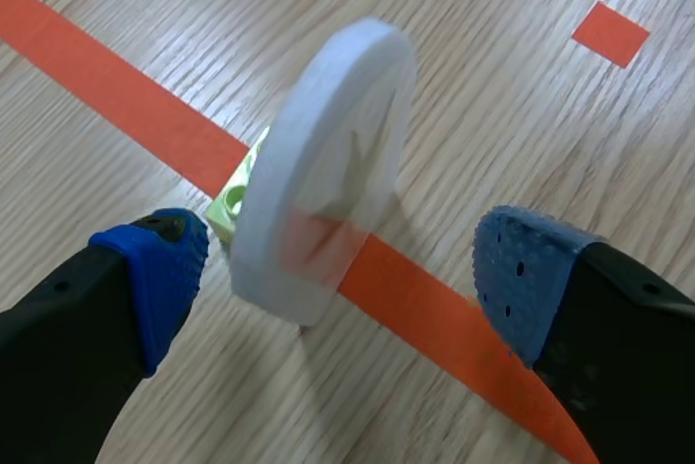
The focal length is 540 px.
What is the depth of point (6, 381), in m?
0.07
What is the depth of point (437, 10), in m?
0.18
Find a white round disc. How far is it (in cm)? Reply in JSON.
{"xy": [367, 59], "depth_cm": 8.5}
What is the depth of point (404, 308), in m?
0.15
